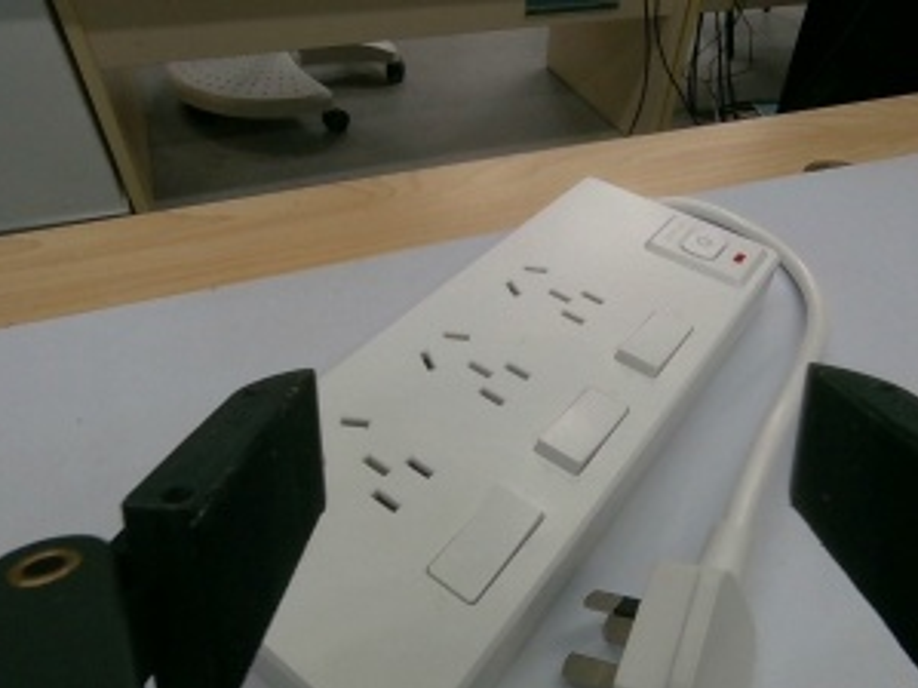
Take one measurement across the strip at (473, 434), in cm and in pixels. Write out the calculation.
Physical size ≈ 8.6 cm
Opposite edges: (357, 353), (601, 525)
Size in the image = √((601 − 357)² + (525 − 353)²) = 299 px
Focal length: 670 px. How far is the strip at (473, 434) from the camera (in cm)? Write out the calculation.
Depth = focal length × physical size / size in the image = 670 × 8.6 / 299 = 19.3 cm
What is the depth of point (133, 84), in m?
1.616
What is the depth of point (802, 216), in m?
0.309
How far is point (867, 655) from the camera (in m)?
0.168
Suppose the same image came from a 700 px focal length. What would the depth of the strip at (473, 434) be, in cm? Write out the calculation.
Depth = focal length × physical size / size in the image = 700 × 8.6 / 299 = 20.1 cm
